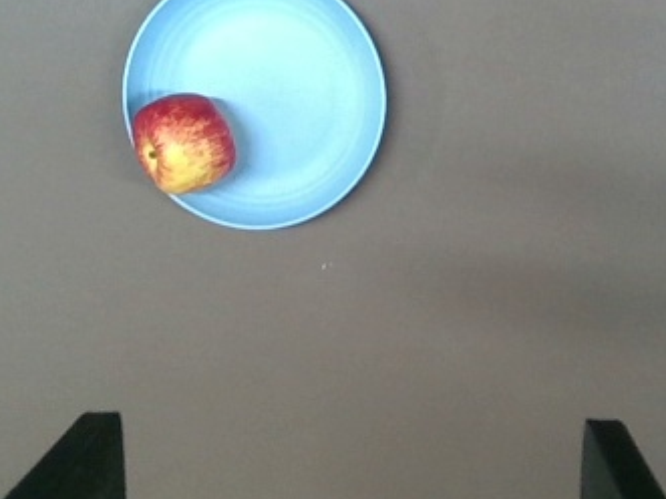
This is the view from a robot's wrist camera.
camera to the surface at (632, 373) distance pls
0.629 m
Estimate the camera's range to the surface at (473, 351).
0.638 m
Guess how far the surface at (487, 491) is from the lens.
0.666 m
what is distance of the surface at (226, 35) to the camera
0.591 m
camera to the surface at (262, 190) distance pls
0.617 m
